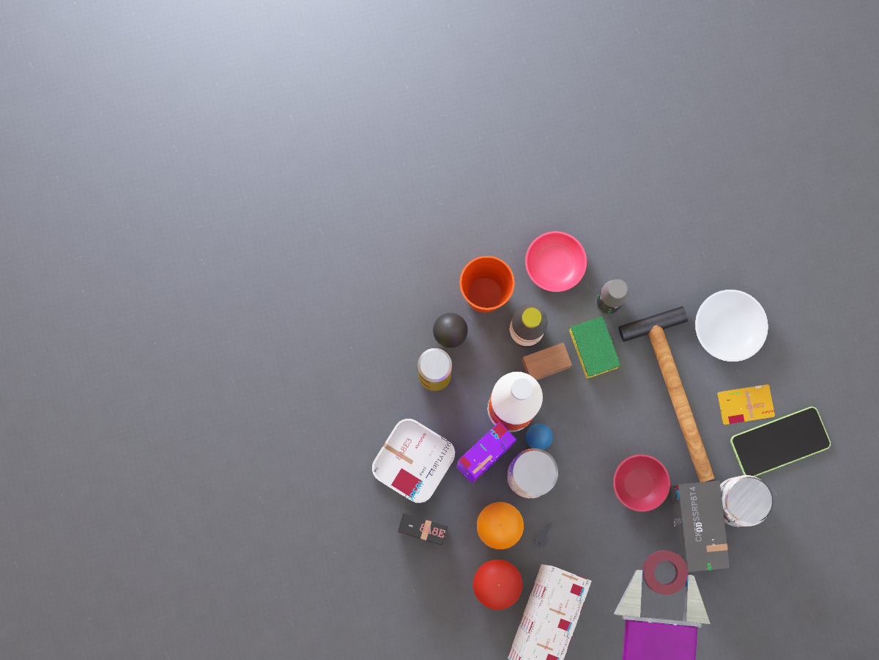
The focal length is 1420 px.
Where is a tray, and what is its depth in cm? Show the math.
Location: (413, 460)
Edges: (395, 490), (431, 431)
Apparent size = √((431 − 395)² + (490 − 431)²) = 69 px
Physical size ≈ 11.1 cm
Distance from the camera = focal length × physical size ÷ apparent size = 1420 × 11.1 ÷ 69 = 228.4 cm
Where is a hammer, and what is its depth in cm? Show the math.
Location: (672, 380)
Edges: (650, 316), (703, 481)
Apparent size = √((703 − 650)² + (481 − 316)²) = 173 px
Physical size ≈ 27.9 cm
Distance from the camera = focal length × physical size ÷ apparent size = 1420 × 27.9 ÷ 173 = 229.0 cm
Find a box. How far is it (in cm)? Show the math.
Location: (486, 452)
Edges: (462, 474), (508, 431)
Apparent size = √((508 − 462)² + (474 − 431)²) = 63 px
Physical size ≈ 9.4 cm
Distance from the camera = focal length × physical size ÷ apparent size = 1420 × 9.4 ÷ 63 = 211.9 cm
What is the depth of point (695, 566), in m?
2.197
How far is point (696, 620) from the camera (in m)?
1.898
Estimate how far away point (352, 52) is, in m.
2.403
